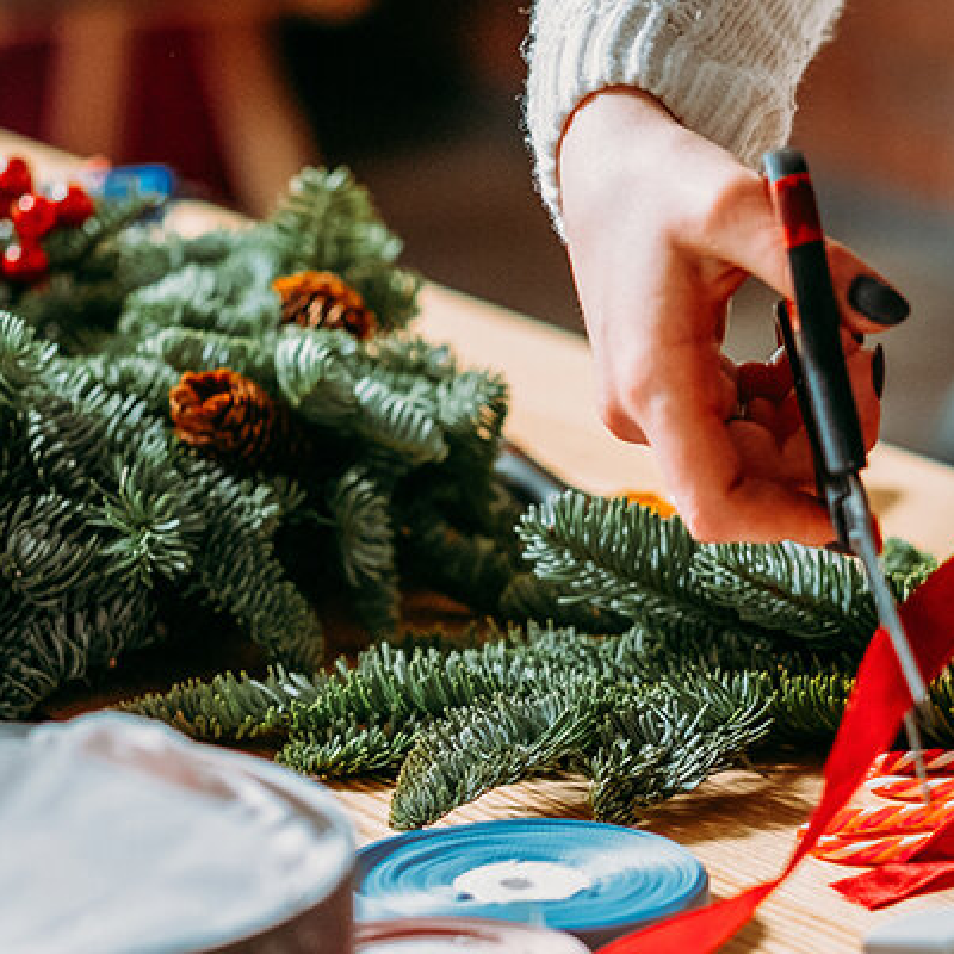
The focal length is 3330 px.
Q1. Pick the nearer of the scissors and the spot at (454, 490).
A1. scissors

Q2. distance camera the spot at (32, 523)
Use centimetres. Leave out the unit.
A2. 108.5

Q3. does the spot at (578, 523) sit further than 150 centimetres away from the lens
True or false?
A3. false

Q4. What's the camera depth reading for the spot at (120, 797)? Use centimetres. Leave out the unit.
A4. 73.7

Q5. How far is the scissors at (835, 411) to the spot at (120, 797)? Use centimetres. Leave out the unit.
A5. 24.4

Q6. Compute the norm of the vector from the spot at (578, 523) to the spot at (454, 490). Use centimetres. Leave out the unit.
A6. 16.9

